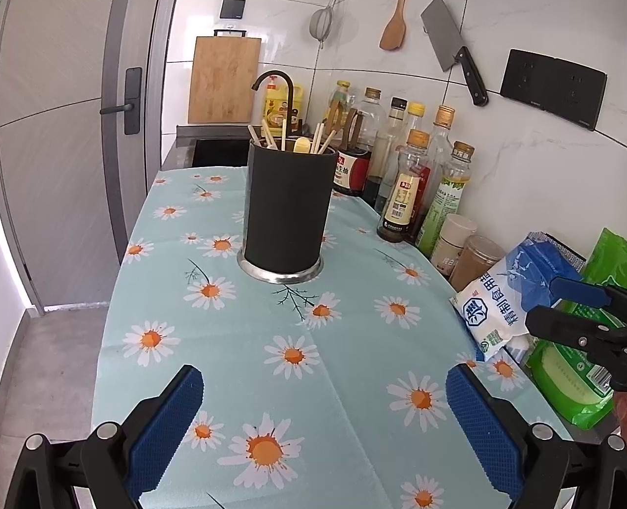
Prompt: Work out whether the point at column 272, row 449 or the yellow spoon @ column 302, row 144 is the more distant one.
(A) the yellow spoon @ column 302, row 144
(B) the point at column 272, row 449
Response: A

